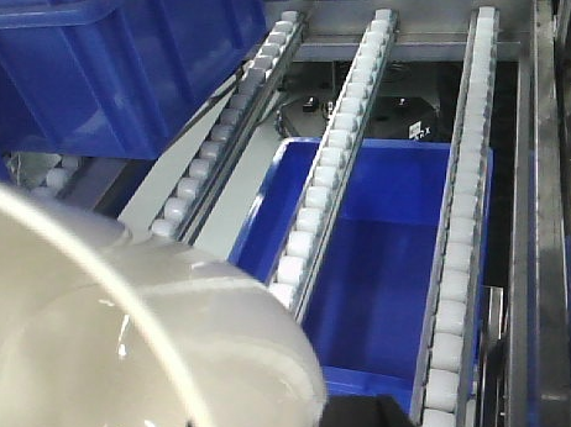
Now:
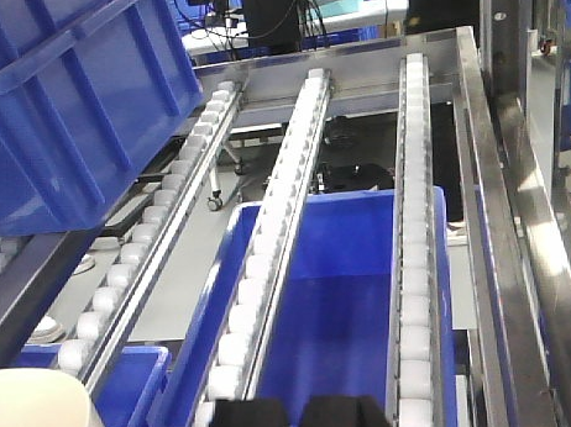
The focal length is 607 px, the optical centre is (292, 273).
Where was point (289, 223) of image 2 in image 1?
[342, 177]
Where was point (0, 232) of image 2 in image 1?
[65, 148]
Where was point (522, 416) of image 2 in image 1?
[541, 404]
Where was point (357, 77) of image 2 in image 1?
[425, 22]
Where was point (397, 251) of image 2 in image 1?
[444, 221]
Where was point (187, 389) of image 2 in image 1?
hidden
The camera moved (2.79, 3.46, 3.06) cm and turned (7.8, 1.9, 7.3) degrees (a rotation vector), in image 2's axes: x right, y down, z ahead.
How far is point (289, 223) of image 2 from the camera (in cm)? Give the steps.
Same point in image 1: (342, 177)
Lens distortion: small
Without the rotation = (342, 177) rotated by (-7.8, -1.9, -7.3) degrees = (314, 256)
Disparity in y = 256 - 223 = 33 px
Pixels from centre = 256 - 273 = -17 px
Depth = (focal length × move down - pixels from centre × move ahead) / disparity = (607 × 3.46 - (-17) × 3.06) / 33 = (2100.22 - (-52.02)) / 33 = 2152.24 / 33 = 65.2 cm
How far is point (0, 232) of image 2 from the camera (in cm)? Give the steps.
Same point in image 1: (65, 148)
Lens distortion: small
Without the rotation = (65, 148) rotated by (-7.8, -1.9, -7.3) degrees = (37, 262)
Disparity in x = 37 - 0 = 37 px
Pixels from centre = 37 - 292 = -255 px
Depth = (focal length × move right - pixels from centre × move ahead) / disparity = (607 × 2.79 - (-255) × 3.06) / 37 = (1693.53 - (-780.3)) / 37 = 2473.83 / 37 = 66.9 cm
